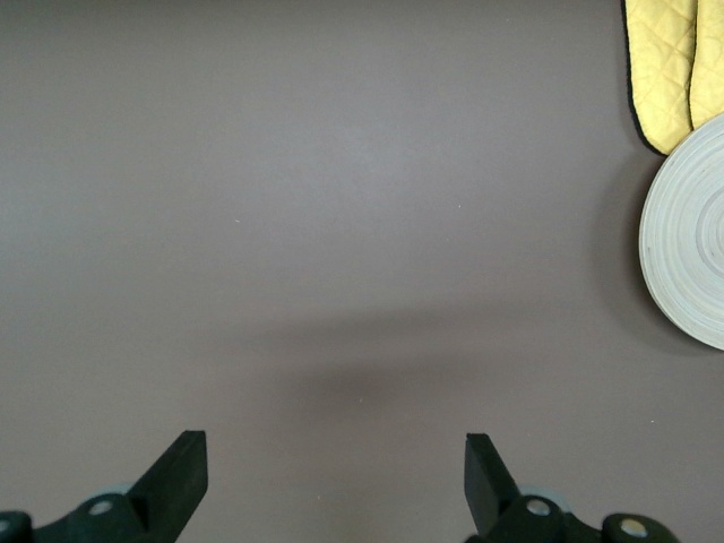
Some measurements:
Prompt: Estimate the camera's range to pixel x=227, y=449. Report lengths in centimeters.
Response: Maybe 58.8 centimeters.

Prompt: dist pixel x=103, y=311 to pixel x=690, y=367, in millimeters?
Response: Roughly 768 millimeters.

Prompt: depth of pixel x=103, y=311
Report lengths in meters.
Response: I'd estimate 0.568 meters.

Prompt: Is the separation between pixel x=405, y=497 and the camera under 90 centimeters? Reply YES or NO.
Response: YES.

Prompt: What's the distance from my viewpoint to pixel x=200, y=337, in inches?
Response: Approximately 22.4 inches.

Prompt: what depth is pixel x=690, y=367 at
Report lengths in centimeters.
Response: The depth is 56.4 centimeters.

